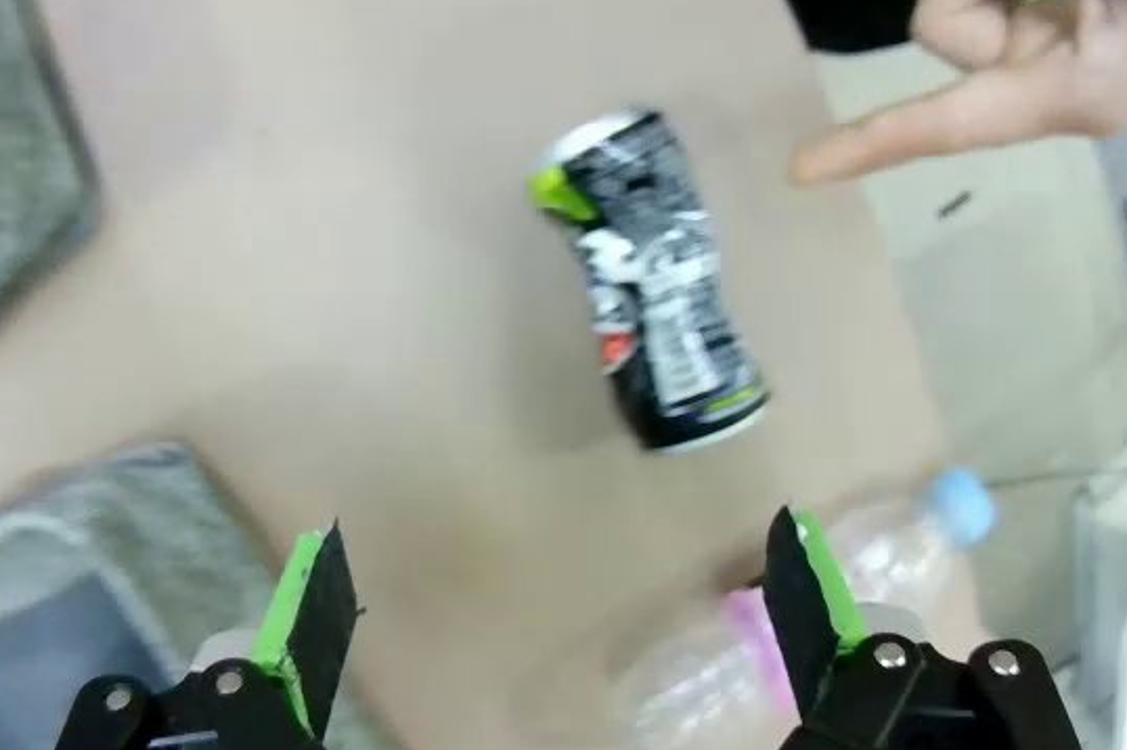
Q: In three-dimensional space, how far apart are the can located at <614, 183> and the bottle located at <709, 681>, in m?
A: around 0.185 meters
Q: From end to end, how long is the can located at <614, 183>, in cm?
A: around 10.8 centimeters
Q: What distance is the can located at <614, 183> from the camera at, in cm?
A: around 23.2 centimeters
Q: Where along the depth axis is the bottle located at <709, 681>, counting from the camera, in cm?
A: around 26.4 centimeters
